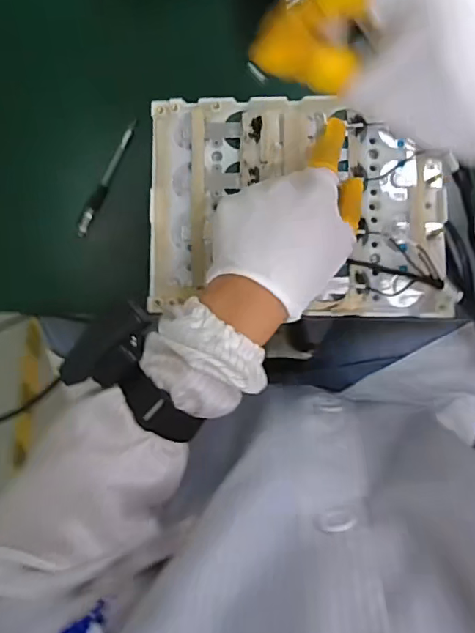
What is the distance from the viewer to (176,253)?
1.359 ft

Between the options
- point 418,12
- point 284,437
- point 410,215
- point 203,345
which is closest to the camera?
point 418,12

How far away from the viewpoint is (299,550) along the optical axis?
29.0cm

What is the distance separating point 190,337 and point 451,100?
0.200 meters

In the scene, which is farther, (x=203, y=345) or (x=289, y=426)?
(x=289, y=426)

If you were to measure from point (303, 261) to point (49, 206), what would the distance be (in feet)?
1.931

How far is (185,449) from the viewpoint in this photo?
1.215 ft

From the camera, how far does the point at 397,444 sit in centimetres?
37.1

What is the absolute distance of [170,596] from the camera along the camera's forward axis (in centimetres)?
26.7

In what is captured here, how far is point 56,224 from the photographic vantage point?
0.808 m

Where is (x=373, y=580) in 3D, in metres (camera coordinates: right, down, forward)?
(0.061, 0.118, 0.264)

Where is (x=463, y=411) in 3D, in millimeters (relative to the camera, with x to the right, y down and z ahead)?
(233, 90, 574)

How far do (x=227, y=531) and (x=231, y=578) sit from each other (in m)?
0.029

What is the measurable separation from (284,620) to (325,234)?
0.220 meters

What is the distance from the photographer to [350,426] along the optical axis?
1.276 feet

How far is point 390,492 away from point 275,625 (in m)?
0.110

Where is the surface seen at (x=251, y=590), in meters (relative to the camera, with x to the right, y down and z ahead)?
(0.005, 0.125, 0.265)

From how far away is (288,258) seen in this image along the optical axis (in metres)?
0.344

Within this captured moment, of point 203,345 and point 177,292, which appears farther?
point 177,292

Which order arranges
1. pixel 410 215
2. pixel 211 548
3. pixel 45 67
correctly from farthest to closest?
pixel 45 67 > pixel 410 215 > pixel 211 548

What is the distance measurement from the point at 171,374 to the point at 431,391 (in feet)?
1.169

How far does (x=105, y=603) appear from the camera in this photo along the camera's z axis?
0.972 feet

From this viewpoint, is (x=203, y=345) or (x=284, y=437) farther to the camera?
(x=284, y=437)
